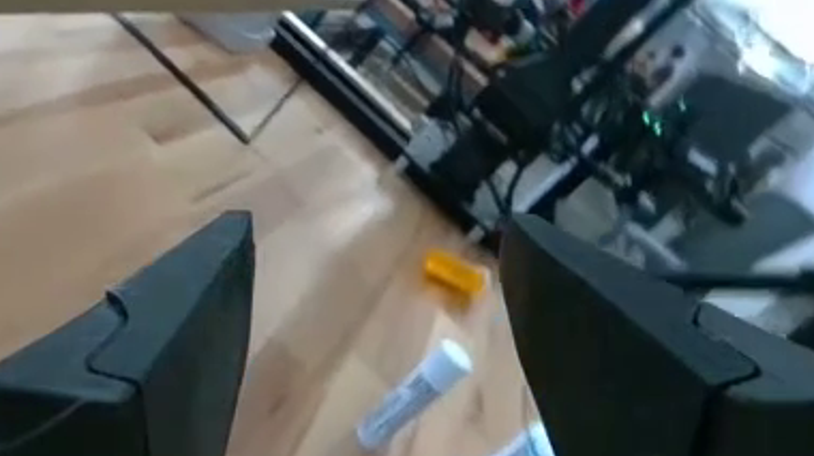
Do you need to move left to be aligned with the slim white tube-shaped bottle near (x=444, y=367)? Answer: No
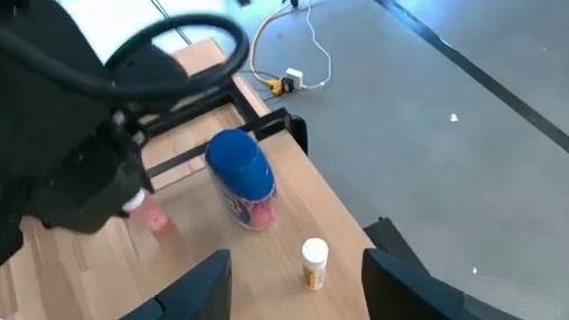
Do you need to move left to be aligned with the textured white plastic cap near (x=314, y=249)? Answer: No
